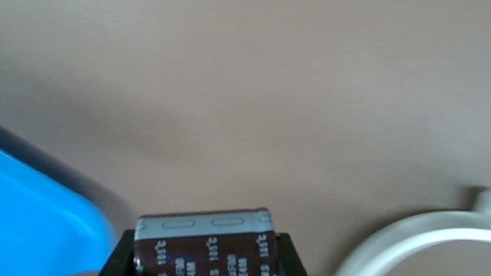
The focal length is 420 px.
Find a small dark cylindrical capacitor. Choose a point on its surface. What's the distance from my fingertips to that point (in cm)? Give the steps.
Where the fingertips would meet: pixel (207, 267), depth ≈ 16.4 cm
Small dark cylindrical capacitor: pixel (193, 256), depth ≈ 13.8 cm
Forward = object depth - fingertip depth = 13.8 - 16.4 = -2.6 cm
Right of the fingertips ≈ -0.3 cm
Down from the fingertips ≈ -1.4 cm
Total distance = sqrt(forward^2 + right^2 + down^2) = sqrt((-2.6)^2 + (-0.3)^2 + (-1.4)^2) = 3.0 cm
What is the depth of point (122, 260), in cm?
13.4
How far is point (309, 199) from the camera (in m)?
0.276
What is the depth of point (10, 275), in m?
0.284
